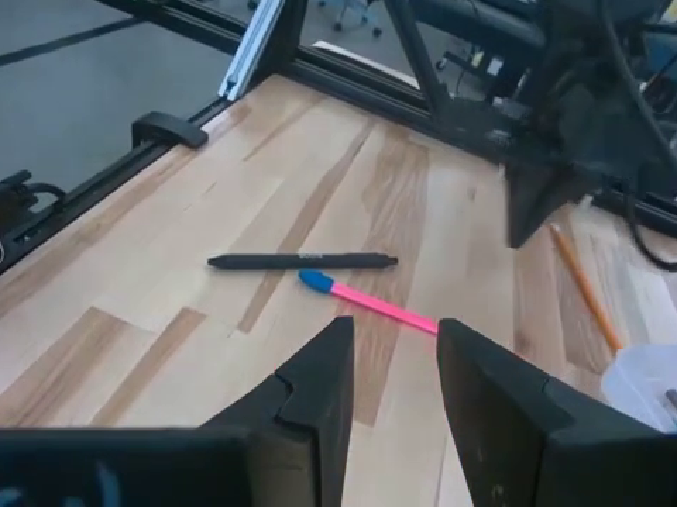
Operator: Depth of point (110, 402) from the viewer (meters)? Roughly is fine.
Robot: Around 0.23m.
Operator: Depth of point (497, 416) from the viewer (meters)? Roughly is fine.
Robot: Around 0.07m.
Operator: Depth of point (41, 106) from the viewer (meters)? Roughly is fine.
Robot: Around 1.86m.
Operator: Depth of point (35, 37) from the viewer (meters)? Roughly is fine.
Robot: Around 2.24m.
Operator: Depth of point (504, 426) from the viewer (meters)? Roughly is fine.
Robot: Around 0.07m.
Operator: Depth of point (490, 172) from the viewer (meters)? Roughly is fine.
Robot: Around 0.54m.
